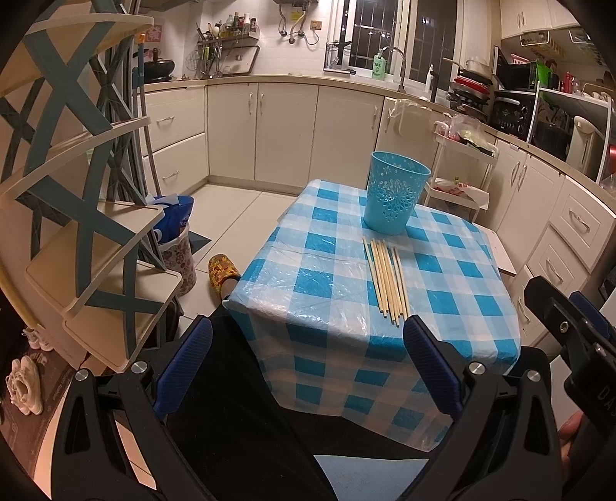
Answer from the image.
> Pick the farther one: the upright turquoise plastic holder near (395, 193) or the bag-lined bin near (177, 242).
Looks like the bag-lined bin.
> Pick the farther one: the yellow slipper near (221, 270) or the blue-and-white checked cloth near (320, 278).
Looks like the yellow slipper.
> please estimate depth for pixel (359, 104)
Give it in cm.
114.0 cm or so.
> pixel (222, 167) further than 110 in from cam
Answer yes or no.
no
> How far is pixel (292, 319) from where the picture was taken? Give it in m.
It's about 0.313 m away.
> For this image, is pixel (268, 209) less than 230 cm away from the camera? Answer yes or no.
yes
